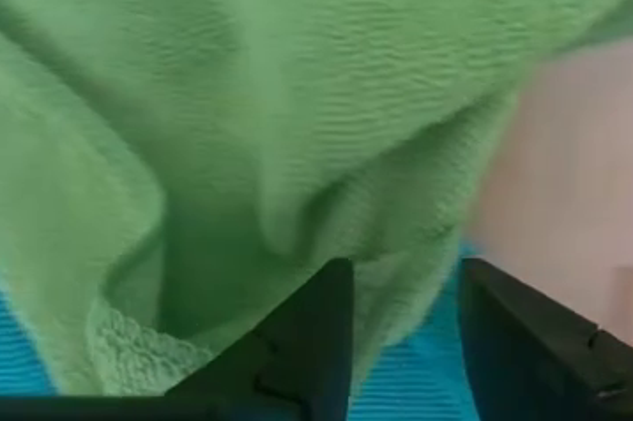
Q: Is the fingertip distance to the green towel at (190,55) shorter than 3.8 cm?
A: No.
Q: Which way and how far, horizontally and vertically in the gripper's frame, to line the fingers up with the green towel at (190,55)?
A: 4.3 cm left; 3.9 cm up.
